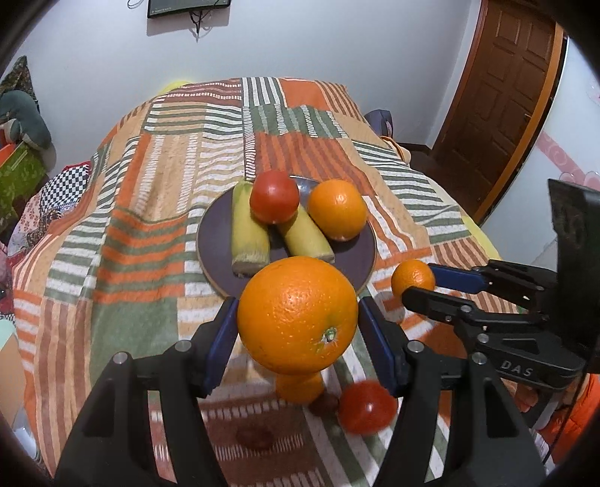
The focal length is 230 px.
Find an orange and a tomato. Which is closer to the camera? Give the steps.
Orange: pixel (338, 209), depth ≈ 22.3 cm
Tomato: pixel (366, 407), depth ≈ 12.2 cm
Comparison: 12.2 < 22.3
Answer: tomato
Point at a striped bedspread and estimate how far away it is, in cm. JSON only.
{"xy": [150, 180], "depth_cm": 26.7}
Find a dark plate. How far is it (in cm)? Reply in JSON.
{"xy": [216, 232], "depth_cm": 23.6}
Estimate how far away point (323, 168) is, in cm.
35.6
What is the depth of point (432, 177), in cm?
169.6
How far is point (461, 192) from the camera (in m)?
1.659
